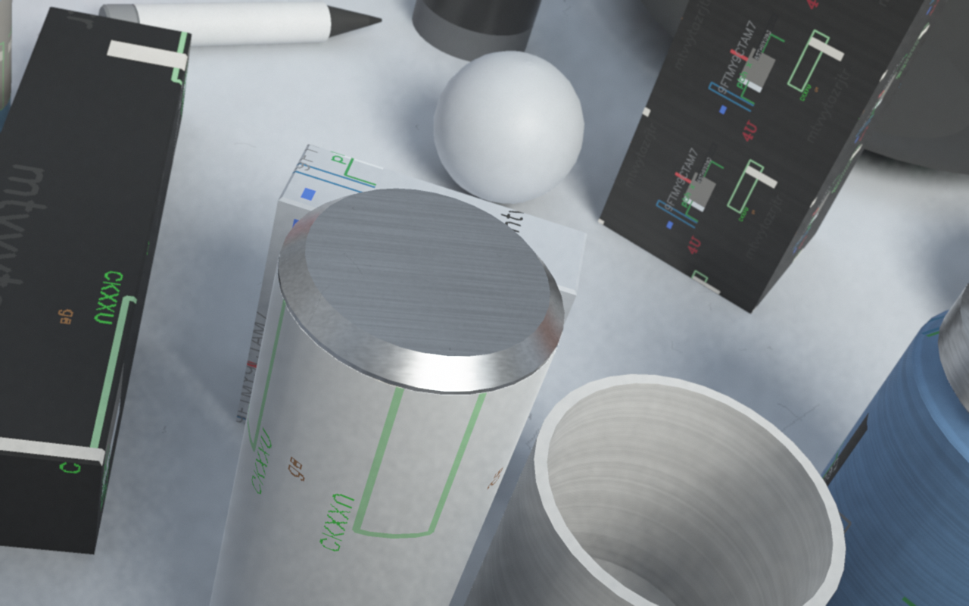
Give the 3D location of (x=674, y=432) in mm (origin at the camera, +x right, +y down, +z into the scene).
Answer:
(49, 33, 312)

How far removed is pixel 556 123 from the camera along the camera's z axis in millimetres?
435

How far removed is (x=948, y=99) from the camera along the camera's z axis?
0.64 metres

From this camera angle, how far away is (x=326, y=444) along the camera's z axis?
0.21m

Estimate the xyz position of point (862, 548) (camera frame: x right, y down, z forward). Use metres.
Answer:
(0.097, 0.063, 0.312)

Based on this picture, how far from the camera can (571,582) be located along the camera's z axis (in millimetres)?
257

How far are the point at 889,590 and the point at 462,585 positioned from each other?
0.11m

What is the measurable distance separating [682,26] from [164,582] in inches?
9.84

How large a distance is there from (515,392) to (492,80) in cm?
24.2

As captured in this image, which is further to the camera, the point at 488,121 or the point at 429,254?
the point at 488,121

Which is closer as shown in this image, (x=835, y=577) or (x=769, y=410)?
(x=835, y=577)

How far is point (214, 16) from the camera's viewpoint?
1.595 feet

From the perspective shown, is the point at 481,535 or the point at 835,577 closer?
the point at 835,577

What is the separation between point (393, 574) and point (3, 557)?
0.12 metres

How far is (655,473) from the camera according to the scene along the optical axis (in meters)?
0.32

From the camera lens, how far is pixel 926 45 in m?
0.68

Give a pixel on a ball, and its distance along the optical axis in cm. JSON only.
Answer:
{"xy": [508, 127], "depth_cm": 43.0}

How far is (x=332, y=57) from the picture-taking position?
51.6cm
